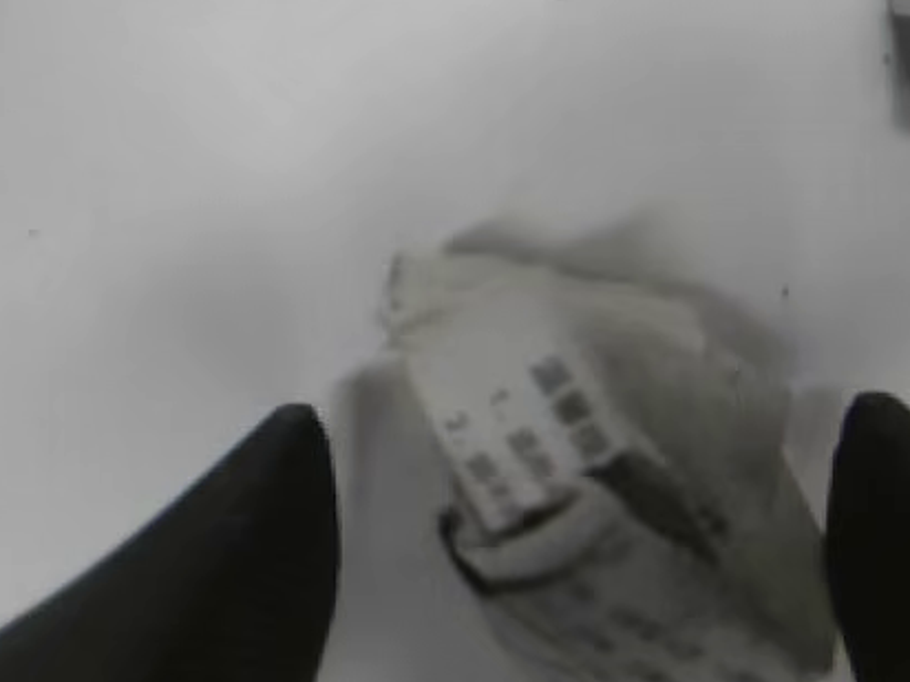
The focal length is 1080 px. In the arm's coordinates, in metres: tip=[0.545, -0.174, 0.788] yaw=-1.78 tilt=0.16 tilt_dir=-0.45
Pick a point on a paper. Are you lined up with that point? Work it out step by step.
Paper: pixel (606, 533)
Where the gripper would land: (588, 486)
Offset right in the picture: about 0.001 m
Offset up in the picture: about 0.002 m
Picture right, in the arm's axes = (cos(yaw), sin(yaw)) = (cos(-1.78), sin(-1.78)) = (-0.208, -0.978)
Picture up, in the arm's axes = (-sin(yaw), cos(yaw)) = (0.978, -0.208)
Move = offset right * picture right + offset up * picture up = 0.001 * (-0.208, -0.978) + 0.002 * (0.978, -0.208) = (0.002, -0.001) m
Target = tip + move = (0.545, -0.174) + (0.002, -0.001) = (0.547, -0.175) m
Distance to move = sqrt(0.002^2 + (-0.001)^2) = 0.002 m
Lined up (within 0.02 m)? 0.002 < 0.02, so yes
